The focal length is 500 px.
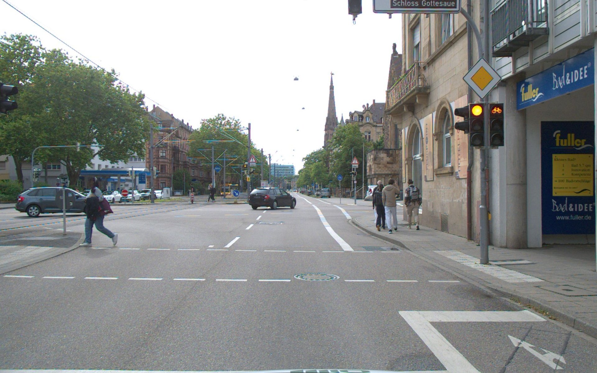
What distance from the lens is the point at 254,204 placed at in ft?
110

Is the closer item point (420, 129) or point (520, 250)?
point (520, 250)

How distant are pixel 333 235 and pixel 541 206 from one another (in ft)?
22.1

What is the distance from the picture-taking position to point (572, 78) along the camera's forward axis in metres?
9.80

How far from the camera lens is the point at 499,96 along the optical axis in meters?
12.4

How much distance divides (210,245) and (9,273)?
5.48 metres

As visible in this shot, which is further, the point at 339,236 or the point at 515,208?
the point at 339,236

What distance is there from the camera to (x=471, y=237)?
533 inches

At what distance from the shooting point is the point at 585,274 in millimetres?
8315

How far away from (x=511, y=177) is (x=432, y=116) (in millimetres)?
5563

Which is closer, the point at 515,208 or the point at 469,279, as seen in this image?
the point at 469,279

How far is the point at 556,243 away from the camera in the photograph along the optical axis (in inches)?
494

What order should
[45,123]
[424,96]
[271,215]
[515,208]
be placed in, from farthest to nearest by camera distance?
[45,123]
[271,215]
[424,96]
[515,208]

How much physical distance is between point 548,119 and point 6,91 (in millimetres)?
11873

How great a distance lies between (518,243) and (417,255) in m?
2.72

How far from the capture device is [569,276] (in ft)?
27.2

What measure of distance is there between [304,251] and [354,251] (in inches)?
48.3

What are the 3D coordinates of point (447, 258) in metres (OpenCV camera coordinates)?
(3.10, 1.53, 10.81)

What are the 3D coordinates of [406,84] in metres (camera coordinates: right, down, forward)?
(3.95, -3.62, 19.14)

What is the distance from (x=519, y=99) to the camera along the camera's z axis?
12.1m

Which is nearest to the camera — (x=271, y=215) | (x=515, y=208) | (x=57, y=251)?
(x=57, y=251)

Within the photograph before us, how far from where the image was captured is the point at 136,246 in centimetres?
1267

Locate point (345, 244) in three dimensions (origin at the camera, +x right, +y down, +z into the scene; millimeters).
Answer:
(1136, 1584, 13620)
